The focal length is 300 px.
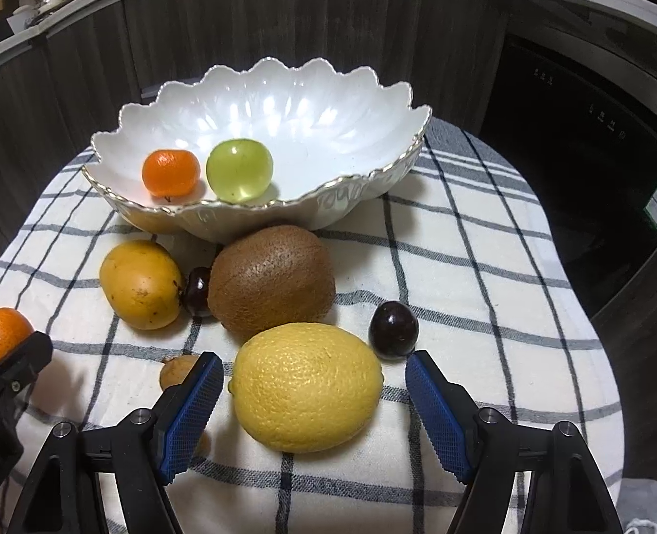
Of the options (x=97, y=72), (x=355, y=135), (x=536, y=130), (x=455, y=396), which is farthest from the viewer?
(x=97, y=72)

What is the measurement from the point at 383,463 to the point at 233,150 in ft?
0.66

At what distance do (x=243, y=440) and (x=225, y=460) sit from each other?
1.4 cm

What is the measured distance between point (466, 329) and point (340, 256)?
3.64 inches

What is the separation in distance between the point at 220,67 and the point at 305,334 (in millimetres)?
334

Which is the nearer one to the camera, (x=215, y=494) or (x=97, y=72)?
(x=215, y=494)

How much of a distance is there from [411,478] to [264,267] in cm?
12.0

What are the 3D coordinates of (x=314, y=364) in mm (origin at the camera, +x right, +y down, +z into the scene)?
(-5, 33, 97)

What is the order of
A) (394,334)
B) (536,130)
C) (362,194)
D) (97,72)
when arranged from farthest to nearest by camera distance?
(97,72)
(536,130)
(362,194)
(394,334)

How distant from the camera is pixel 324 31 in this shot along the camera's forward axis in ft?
1.83

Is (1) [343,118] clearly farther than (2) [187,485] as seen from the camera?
Yes

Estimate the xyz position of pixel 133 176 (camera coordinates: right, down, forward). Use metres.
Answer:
(-0.163, -0.077, 0.206)

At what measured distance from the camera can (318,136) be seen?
28.8 cm

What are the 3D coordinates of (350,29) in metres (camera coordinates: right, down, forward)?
(0.060, -0.569, 0.551)

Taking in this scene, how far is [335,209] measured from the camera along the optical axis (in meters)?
0.15

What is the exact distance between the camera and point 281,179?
0.781ft

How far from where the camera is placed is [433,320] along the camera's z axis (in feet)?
0.55

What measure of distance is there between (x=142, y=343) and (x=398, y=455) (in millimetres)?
150

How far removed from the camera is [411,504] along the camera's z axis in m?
0.10

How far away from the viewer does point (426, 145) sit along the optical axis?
304 millimetres

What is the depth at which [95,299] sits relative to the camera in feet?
0.52

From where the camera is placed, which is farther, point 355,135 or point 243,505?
point 355,135

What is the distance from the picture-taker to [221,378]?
0.11 metres
